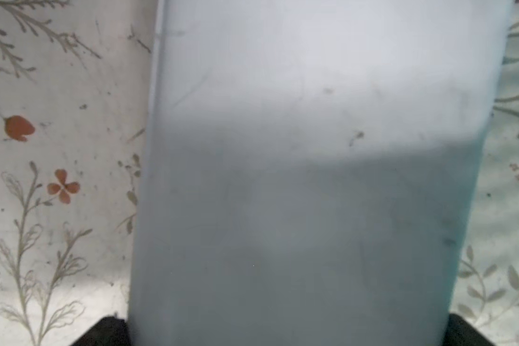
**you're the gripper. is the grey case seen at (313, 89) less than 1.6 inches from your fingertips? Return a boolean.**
false

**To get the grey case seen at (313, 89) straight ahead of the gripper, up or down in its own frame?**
up

